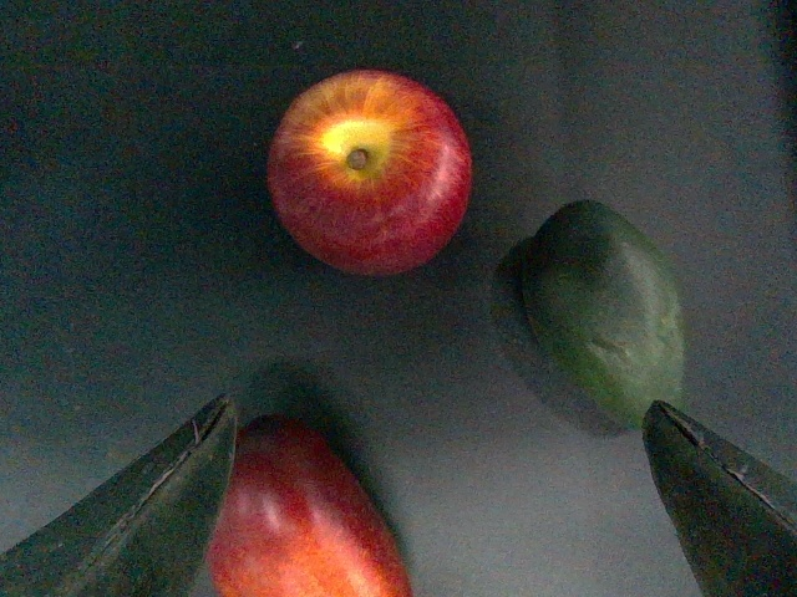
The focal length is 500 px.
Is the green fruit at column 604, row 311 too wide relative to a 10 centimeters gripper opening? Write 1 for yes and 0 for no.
0
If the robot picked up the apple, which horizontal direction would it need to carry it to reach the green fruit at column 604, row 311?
right
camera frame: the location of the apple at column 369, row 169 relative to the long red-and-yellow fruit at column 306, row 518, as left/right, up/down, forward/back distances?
2.3 centimeters to the right / 12.4 centimeters up / 0.3 centimeters back
